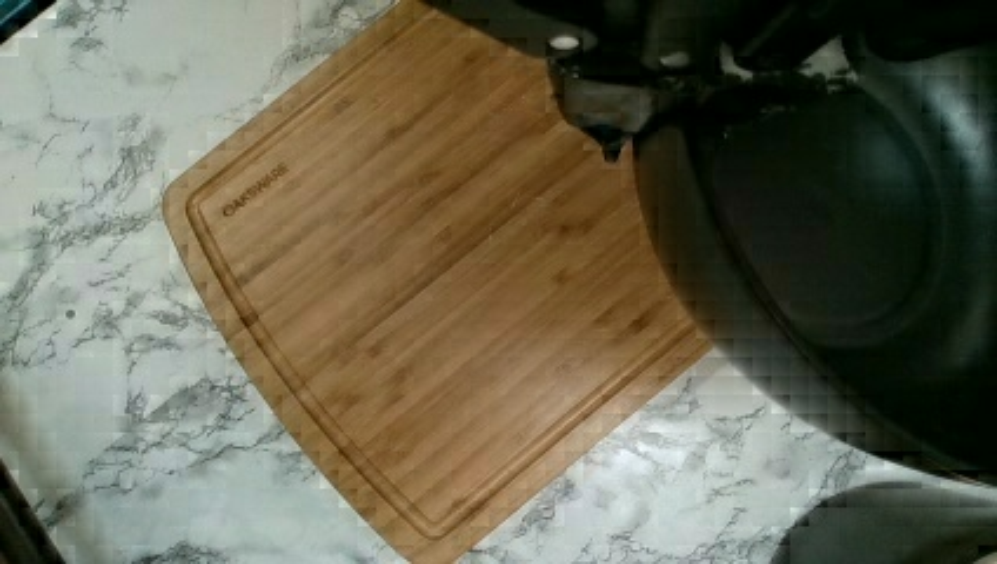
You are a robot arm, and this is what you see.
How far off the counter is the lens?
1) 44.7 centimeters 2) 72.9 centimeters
1) 44.7 centimeters
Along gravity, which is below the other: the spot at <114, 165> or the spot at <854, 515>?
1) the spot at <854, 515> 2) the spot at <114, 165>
2) the spot at <114, 165>
